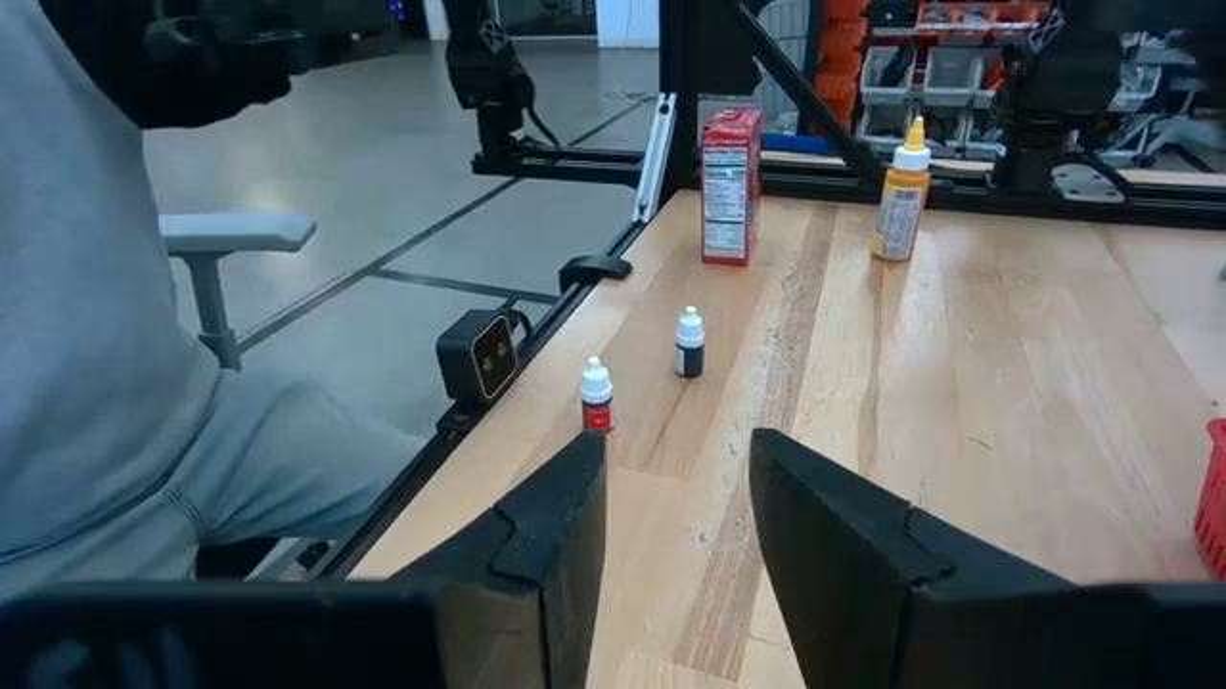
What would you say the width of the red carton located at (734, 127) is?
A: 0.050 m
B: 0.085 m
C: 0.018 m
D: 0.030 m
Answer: A: 0.050 m
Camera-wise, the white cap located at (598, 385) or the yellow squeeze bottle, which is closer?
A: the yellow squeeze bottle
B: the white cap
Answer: B: the white cap
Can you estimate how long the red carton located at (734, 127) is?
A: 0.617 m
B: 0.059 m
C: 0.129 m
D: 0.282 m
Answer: C: 0.129 m
